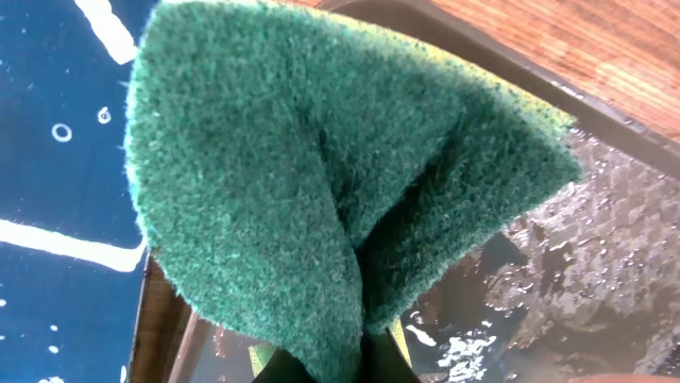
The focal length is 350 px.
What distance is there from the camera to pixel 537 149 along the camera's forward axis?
6.3cm

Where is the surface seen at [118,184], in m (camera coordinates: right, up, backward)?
(-0.103, 0.004, -0.158)

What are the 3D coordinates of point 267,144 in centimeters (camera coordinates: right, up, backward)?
(-1.4, 0.9, -6.4)

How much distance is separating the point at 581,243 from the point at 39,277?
316 millimetres

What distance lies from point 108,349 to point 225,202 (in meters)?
0.183

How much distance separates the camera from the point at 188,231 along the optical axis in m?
0.064

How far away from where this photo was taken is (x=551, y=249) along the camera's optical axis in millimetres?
227

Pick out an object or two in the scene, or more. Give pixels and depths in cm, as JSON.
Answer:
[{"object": "sponge", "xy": [340, 192], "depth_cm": 7.2}]

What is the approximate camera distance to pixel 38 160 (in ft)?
0.487

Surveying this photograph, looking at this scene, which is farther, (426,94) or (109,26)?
(109,26)

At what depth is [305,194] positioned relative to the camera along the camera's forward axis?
0.067 m

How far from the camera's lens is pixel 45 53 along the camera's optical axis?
13.6 cm

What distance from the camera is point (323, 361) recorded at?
0.067 m

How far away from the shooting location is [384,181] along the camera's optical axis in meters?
0.070

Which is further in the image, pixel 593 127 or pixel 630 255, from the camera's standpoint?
pixel 630 255

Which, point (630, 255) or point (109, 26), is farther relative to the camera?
point (630, 255)

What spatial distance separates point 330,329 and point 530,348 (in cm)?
25.6

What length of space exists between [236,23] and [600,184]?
242 mm
